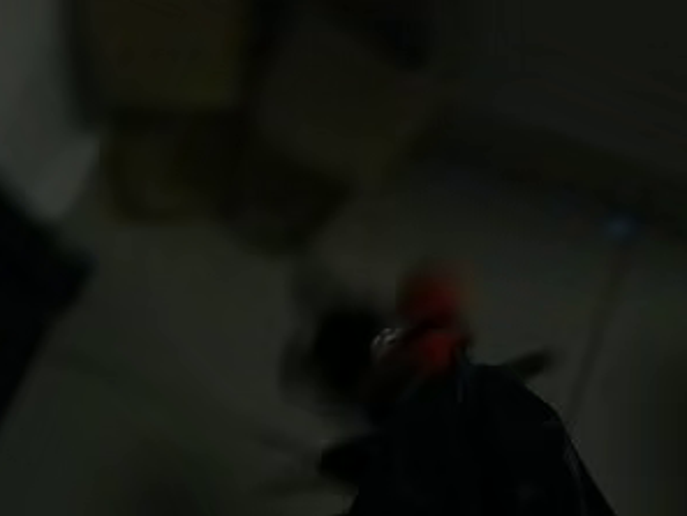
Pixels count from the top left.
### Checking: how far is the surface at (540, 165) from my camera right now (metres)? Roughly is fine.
0.88 m

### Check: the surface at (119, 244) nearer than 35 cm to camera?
no

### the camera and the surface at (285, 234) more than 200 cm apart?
no

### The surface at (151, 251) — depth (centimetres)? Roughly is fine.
85 cm

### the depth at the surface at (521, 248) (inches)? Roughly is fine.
34 in

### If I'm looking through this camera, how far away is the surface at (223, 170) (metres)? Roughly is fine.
0.84 m

